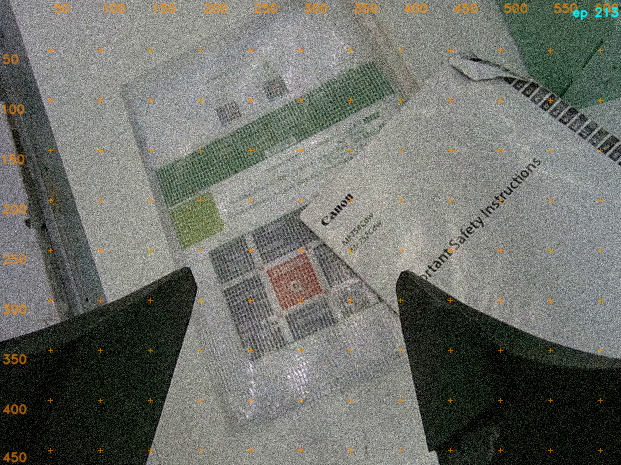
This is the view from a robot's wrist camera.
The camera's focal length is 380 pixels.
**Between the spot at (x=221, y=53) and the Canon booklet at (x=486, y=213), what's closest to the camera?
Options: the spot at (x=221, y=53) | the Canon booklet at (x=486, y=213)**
the Canon booklet at (x=486, y=213)

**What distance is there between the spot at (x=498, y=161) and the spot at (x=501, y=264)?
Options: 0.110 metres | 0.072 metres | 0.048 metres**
0.072 metres

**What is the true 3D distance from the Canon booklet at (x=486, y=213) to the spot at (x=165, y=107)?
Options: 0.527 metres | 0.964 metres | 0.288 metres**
0.288 metres

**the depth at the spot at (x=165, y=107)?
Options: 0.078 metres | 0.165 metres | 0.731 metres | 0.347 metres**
0.347 metres

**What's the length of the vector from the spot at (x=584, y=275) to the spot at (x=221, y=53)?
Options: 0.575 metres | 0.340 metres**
0.340 metres

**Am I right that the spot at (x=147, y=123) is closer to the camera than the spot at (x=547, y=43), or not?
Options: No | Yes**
No

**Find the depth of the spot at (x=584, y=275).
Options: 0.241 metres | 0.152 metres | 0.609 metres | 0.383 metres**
0.241 metres

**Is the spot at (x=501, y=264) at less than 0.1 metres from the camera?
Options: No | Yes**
No

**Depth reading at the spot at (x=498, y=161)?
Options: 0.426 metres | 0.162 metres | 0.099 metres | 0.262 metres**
0.262 metres

